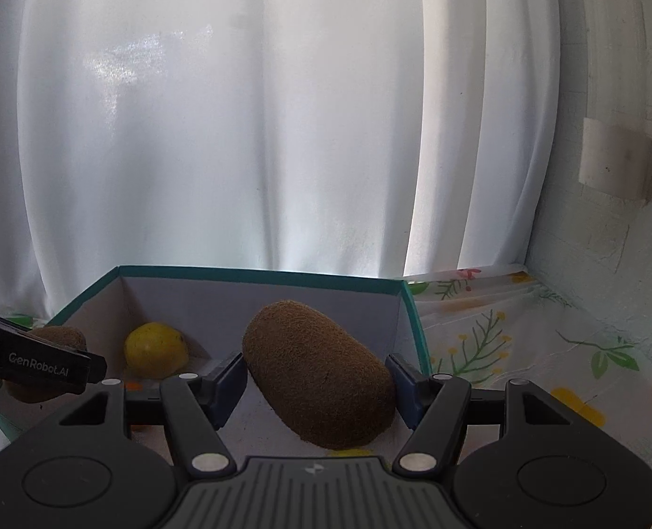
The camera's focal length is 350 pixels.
Q: Which sits in front relative to the camera, the point at [445, 214] or the point at [124, 290]? Use a full sentence.
A: Comparing the point at [445, 214] and the point at [124, 290], the smaller distance from the camera belongs to the point at [124, 290].
Q: what is distance of the point at [301, 198] to the camera
Report lengths in centimetres. Use a full sentence.
A: The distance from the camera to the point at [301, 198] is 40.7 cm.
Q: depth from camera for the point at [235, 420]
Report lengths in centimetres. Use a full sentence.
A: Along the camera's viewing axis, the point at [235, 420] is 27.9 cm out.
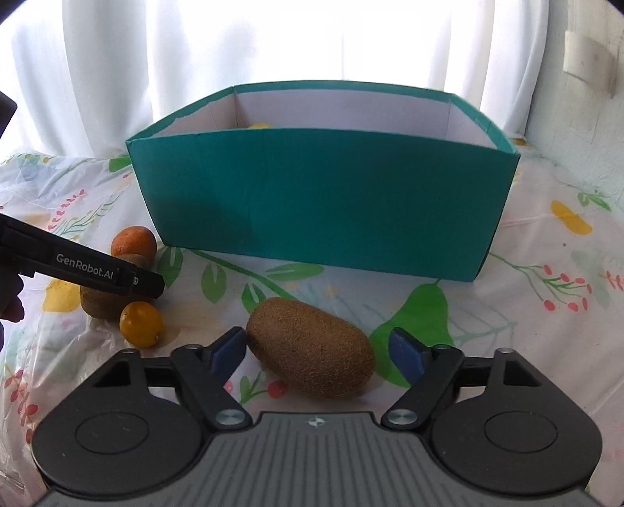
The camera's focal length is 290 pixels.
Q: what is distance of the point at [334, 284] to the camera
Report lengths in centimetres. Use a full sentence.
A: The distance from the camera to the point at [334, 284] is 21.0 cm.
Q: depth from camera for the point at [422, 333]
Report lengths in centimetres. Use a full sentence.
A: Along the camera's viewing axis, the point at [422, 333] is 17.7 cm out.
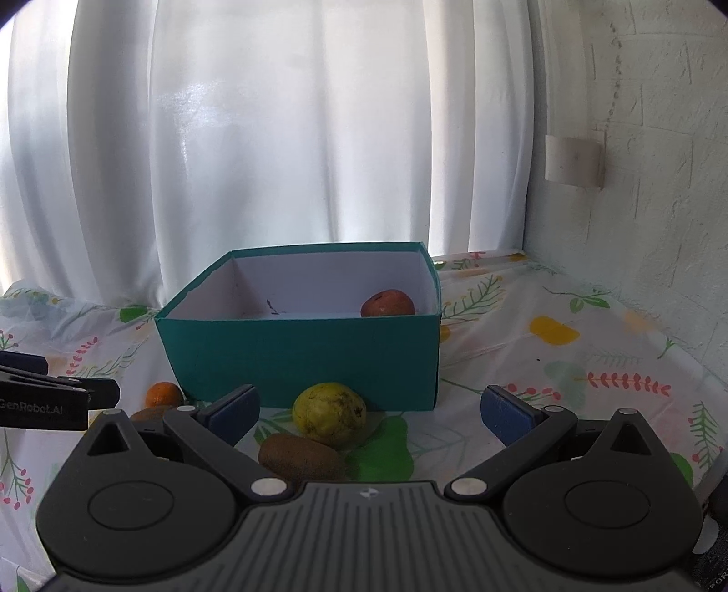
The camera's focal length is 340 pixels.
Q: what is distance of the point at [260, 45] to the camera
Report lengths in centimetres. Use a full sentence.
A: The distance from the camera to the point at [260, 45] is 38.9 cm.
Q: depth from camera for the point at [653, 221]
Report lengths in centimetres. Use a full sentence.
A: Along the camera's viewing axis, the point at [653, 221] is 36.8 cm out.
